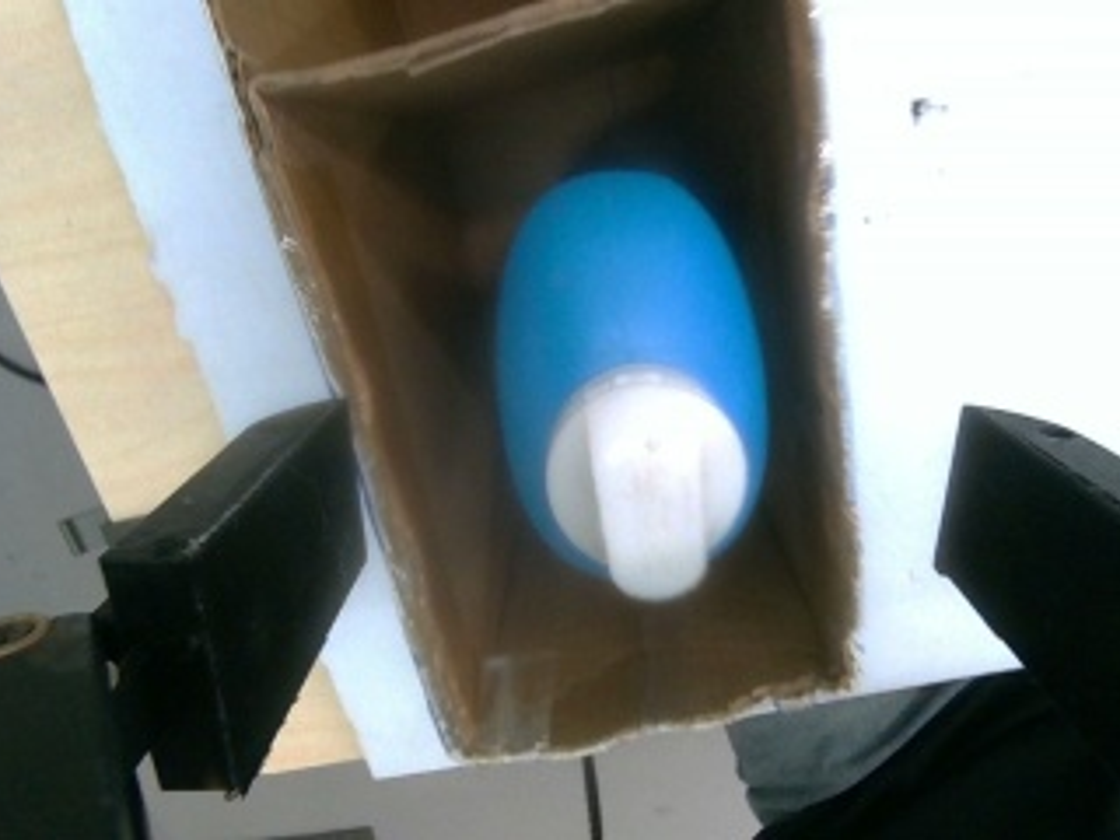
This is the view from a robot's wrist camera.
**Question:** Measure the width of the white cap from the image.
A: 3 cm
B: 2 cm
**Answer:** A

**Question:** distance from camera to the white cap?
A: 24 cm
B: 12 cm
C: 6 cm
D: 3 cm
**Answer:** B

